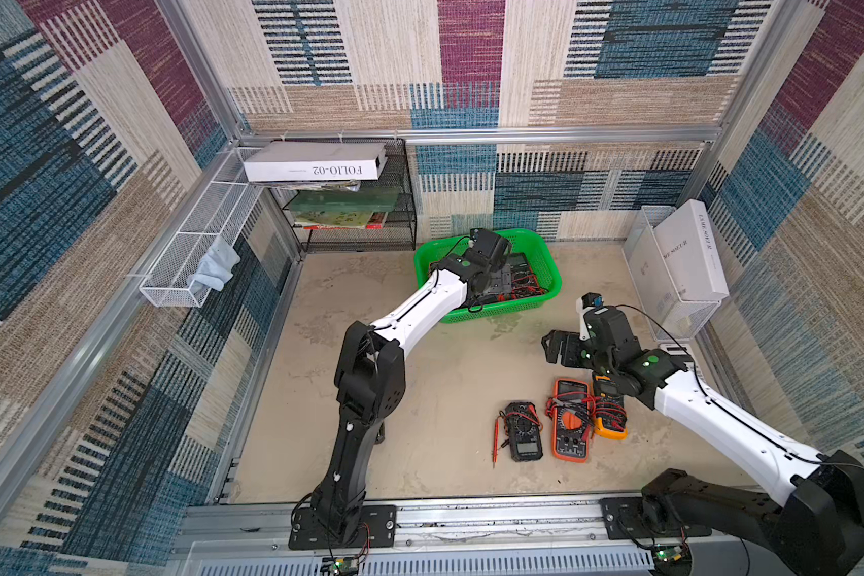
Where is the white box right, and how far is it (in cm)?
(687, 237), 96.2 cm
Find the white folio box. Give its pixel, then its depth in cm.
(270, 158), 84.9 cm
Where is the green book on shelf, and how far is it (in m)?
(310, 202), 0.983 m
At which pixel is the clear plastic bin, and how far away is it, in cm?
(670, 317), 95.0 cm
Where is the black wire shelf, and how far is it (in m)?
(336, 195), 1.015 m
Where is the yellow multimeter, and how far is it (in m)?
(610, 414), 0.842 m
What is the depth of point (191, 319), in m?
0.80
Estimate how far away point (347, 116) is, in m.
0.93
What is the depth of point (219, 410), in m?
0.88
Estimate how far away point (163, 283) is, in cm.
68.2
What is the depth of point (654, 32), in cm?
80.3
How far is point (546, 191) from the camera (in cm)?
112.9
